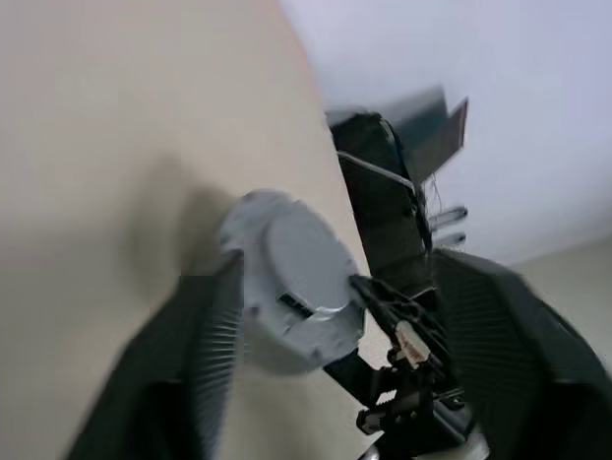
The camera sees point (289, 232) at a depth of 17.9 centimetres.
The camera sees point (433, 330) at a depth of 19.1 centimetres.
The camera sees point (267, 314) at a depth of 15.6 centimetres.
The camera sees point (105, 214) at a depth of 13.9 centimetres.
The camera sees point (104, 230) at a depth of 13.6 centimetres.
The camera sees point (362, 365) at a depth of 23.1 centimetres.
